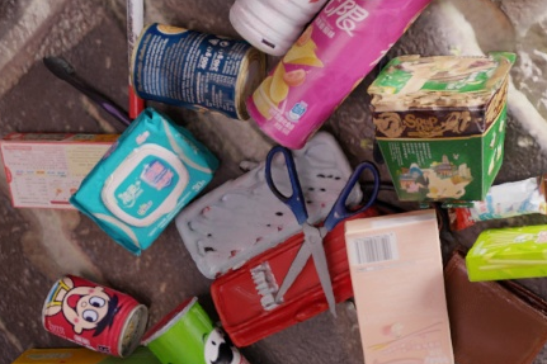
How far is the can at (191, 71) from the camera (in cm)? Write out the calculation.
Opposite edges: (133, 51), (263, 78)
True span parallel to the image plane ≈ 12.6 cm
Span in pixels = √((263 - 133)² + (78 - 51)²) = 133 px
Focal length ≈ 1160 px
Distance = focal length × true span / span in pixels = 1160 × 12.6 / 133 = 109.9 cm
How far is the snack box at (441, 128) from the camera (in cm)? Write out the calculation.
Opposite edges: (441, 55), (441, 202)
True span parallel to the image plane ≈ 13.0 cm
Span in pixels = 202 - 55 = 147 px
Distance = focal length × true span / span in pixels = 1160 × 13.0 / 147 = 102.6 cm
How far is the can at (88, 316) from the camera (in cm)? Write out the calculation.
Opposite edges: (44, 300), (144, 333)
True span parallel to the image plane ≈ 11.1 cm
Span in pixels = √((144 - 44)² + (333 - 300)²) = 105 px
Distance = focal length × true span / span in pixels = 1160 × 11.1 / 105 = 122.6 cm
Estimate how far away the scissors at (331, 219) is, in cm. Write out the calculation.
Opposite edges: (278, 145), (278, 303)
True span parallel to the image plane ≈ 14.9 cm
Span in pixels = 303 - 145 = 158 px
Distance = focal length × true span / span in pixels = 1160 × 14.9 / 158 = 109.4 cm
